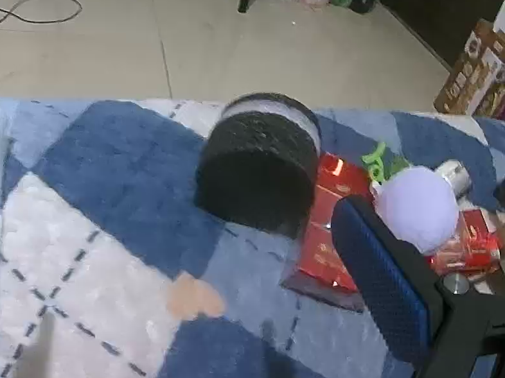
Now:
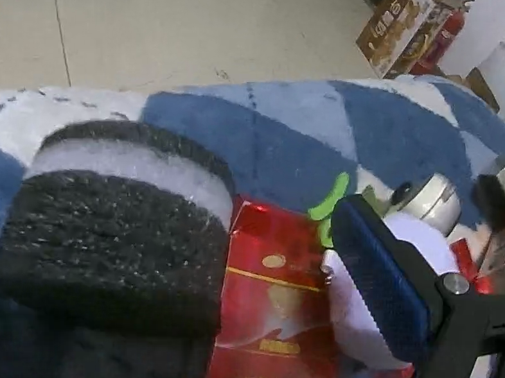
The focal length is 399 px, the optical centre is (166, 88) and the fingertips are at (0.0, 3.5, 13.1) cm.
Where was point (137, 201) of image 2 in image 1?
[279, 122]
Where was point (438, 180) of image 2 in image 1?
[453, 162]
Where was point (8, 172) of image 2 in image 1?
[189, 137]
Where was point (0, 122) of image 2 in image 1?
[180, 112]
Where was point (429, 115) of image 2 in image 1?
[463, 136]
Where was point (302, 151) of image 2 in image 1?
[364, 143]
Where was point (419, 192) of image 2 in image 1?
[439, 166]
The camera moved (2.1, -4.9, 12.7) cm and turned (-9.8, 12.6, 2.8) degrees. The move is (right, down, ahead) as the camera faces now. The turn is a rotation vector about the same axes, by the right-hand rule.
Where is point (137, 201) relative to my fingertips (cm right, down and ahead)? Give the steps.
In image 1: (279, 122)
Lens distortion: small
With the camera's turn undone = (279, 122) rotated by (9.8, -12.6, -2.8) degrees = (188, 50)
Disparity in y = 50 - 201 = -151 px
Pixels from centre = 50 - 88 = -38 px
Depth = (focal length × move down - pixels from centre × move ahead) / disparity = (399 × (-4.9) - (-38) × 12.7) / (-151) = (-1955.1 - (-482.6)) / (-151) = -1472.5 / (-151) = 9.8 cm
Right of the camera = (x - centre x) × depth / focal length = (137 - 166) × 9.8 / 399 = -0.7 cm
Down from the camera = (y - centre y) × depth / focal length = (201 - 88) × 9.8 / 399 = 2.8 cm
From the fingertips = (right, down, depth) - fingertips = (-0.7, 2.8, 9.8) - (0.0, 3.5, 13.1) = (-0.7, -0.7, -3.3) cm
Between the fingers? maybe
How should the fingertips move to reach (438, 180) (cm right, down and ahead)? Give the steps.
In image 1: (453, 162)
Lens distortion: too large to triangulate
Depth ≈ 17.2 cm
Right of the camera ≈ 14.5 cm
Down from the camera ≈ 4.9 cm
From the fingertips = (right, down, depth) - fingertips = (14.5, 4.9, 17.2) - (0.0, 3.5, 13.1) = (14.5, 1.4, 4.1) cm
Between the fingers? no
